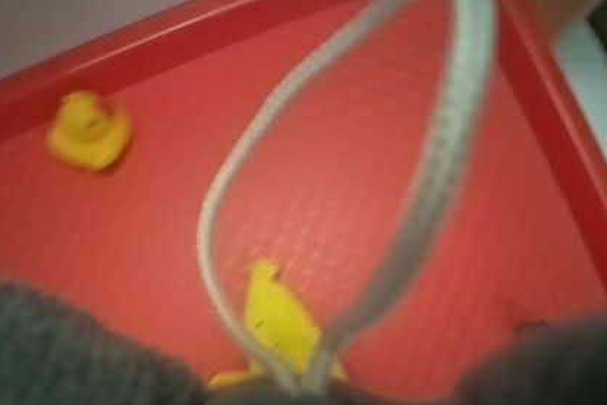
[request] Would you mind estimating how wide the small yellow rubber duck at pixel (88,137) is?
[reply] Approximately 3.1 cm.
